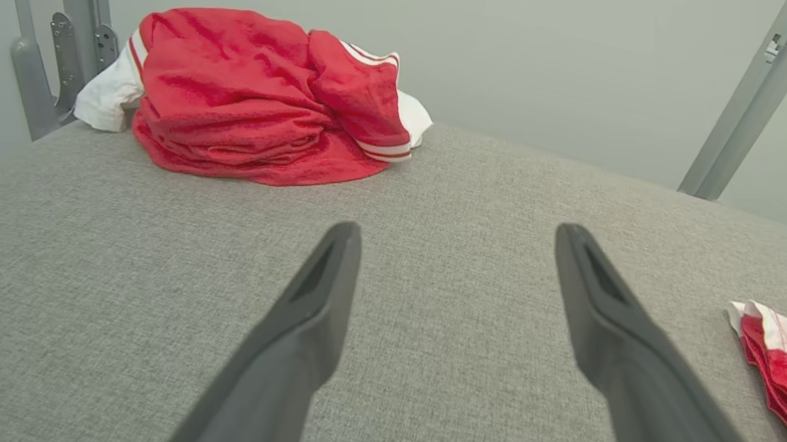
Measure longest side of the garment at 274,108.
Answer:
I'd say 243 millimeters.
